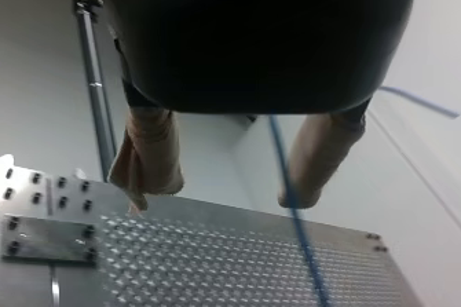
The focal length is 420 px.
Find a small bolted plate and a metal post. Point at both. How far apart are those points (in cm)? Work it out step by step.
Small bolted plate: at (39, 240), depth ≈ 44.4 cm
Metal post: at (84, 0), depth ≈ 91.0 cm
Gap across the image ≈ 43.5 cm
Depth gap = 91.0 - 44.4 = 46.6 cm
Straight-line distance = √(gap across the image² + depth gap²) = √(43.5² + 46.6²) = 63.7 cm
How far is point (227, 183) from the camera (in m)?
1.930
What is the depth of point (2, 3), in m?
1.939
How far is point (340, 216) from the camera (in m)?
1.488
